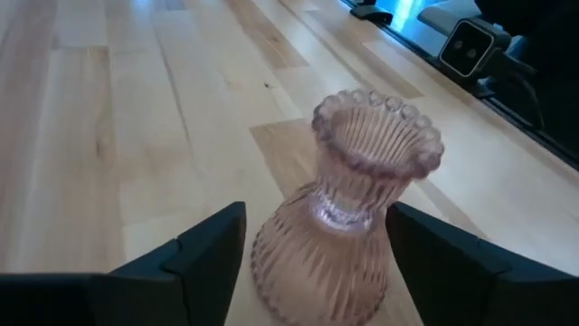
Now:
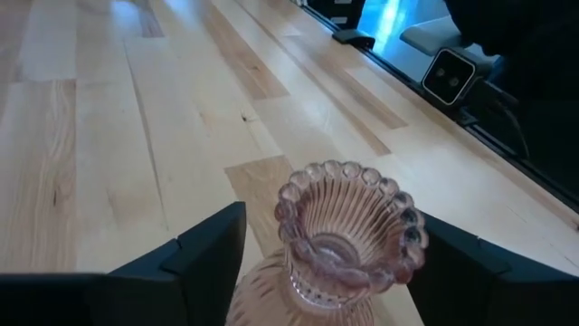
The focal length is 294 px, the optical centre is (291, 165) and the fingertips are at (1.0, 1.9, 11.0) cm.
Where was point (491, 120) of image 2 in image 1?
[508, 92]
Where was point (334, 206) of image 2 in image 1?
[359, 131]
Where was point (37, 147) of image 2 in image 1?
[79, 105]
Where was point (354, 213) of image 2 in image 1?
[378, 136]
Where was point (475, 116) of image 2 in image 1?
[492, 89]
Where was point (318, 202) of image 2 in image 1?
[346, 126]
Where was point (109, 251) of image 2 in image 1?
[148, 195]
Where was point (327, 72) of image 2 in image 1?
[344, 45]
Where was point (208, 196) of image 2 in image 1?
[234, 150]
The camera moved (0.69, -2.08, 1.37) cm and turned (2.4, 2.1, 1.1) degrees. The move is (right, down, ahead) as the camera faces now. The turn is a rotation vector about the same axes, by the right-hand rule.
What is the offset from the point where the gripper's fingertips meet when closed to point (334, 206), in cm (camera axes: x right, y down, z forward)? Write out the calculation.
Match in image 1: (359, 131)
Lens distortion: small
Without the rotation = (359, 131) rotated by (-2.4, -2.1, -1.1) degrees = (347, 142)
Disparity in y = 142 − 206 = -64 px
Pixels from centre = 142 − 165 = -23 px
Depth = (focal length × move down − pixels from centre × move ahead) / disparity = (294 × (-2.08) − (-23) × 1.37) / (-64) = (-611.52 − (-31.51)) / (-64) = -580.01 / (-64) = 9.1 cm
Right of the camera = (x − centre x) × depth / focal length = (334 − 291) × 9.1 / 294 = 1.3 cm
Down from the camera = (y − centre y) × depth / focal length = (206 − 165) × 9.1 / 294 = 1.3 cm
Offset = (right, down, depth) − fingertips = (1.3, 1.3, 9.1) − (1.0, 1.9, 11.0) = (0.3, -0.6, -1.9) cm
Between the fingers? maybe
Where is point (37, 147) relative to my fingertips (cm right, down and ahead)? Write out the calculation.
Match in image 1: (79, 105)
Lens distortion: small
Without the rotation = (79, 105) rotated by (-2.4, -2.1, -1.1) degrees = (63, 120)
Disparity in y = 120 − 147 = -27 px
Pixels from centre = 120 − 165 = -45 px
Depth = (focal length × move down − pixels from centre × move ahead) / disparity = (294 × (-2.08) − (-45) × 1.37) / (-27) = (-611.52 − (-61.65)) / (-27) = -549.87 / (-27) = 20.4 cm
Right of the camera ≈ -17.9 cm
Down from the camera ≈ -1.3 cm
Offset = (right, down, depth) − fingertips = (-17.9, -1.3, 20.4) − (1.0, 1.9, 11.0) = (-18.9, -3.2, 9.4) cm
Between the fingers? no
